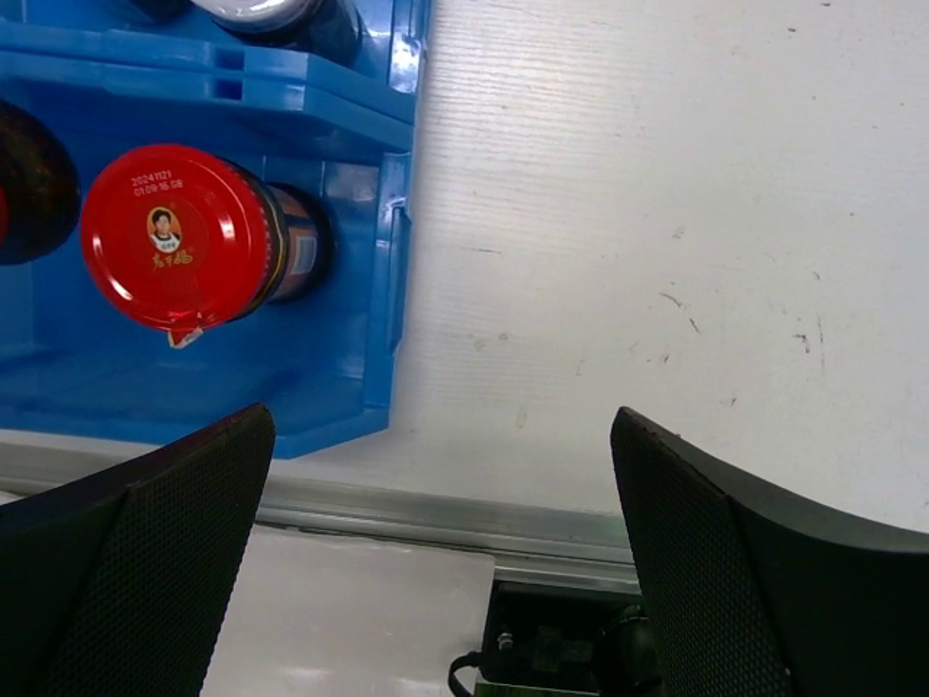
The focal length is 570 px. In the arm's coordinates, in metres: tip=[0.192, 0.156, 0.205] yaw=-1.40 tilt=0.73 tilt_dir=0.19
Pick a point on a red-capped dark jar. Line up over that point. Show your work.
Red-capped dark jar: pixel (39, 185)
Going straight down, the gripper lands at: (459, 333)
Error right in the picture ≈ -0.157 m
Error up in the picture ≈ 0.070 m
Picture right, in the arm's axes = (cos(yaw), sin(yaw)) = (cos(-1.40), sin(-1.40)) = (0.170, -0.985)
Picture up, in the arm's axes = (-sin(yaw), cos(yaw)) = (0.985, 0.170)
Move = error right · picture right + error up · picture up = -0.157 · (0.170, -0.985) + 0.070 · (0.985, 0.170) = (0.042, 0.167) m
New position = tip + move = (0.192, 0.156) + (0.042, 0.167) = (0.234, 0.323) m
Distance to move = √(0.042² + 0.167²) = 0.172 m
Lined up before moving (within 0.02 m)? 0.172 ≥ 0.02, so no
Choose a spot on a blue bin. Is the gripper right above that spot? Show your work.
Blue bin: pixel (84, 371)
Going straight down, the gripper lands at: (459, 333)
Error right in the picture ≈ -0.202 m
Error up in the picture ≈ -0.018 m
Picture right, in the arm's axes = (cos(yaw), sin(yaw)) = (cos(-1.40), sin(-1.40)) = (0.170, -0.985)
Picture up, in the arm's axes = (-sin(yaw), cos(yaw)) = (0.985, 0.170)
Move = error right · picture right + error up · picture up = -0.202 · (0.170, -0.985) + (-0.018) · (0.985, 0.170) = (-0.052, 0.196) m
New position = tip + move = (0.192, 0.156) + (-0.052, 0.196) = (0.140, 0.352) m
Distance to move = √((-0.052)² + 0.196²) = 0.203 m
Lined up (within 0.02 m)? 0.203 ≥ 0.02, so no
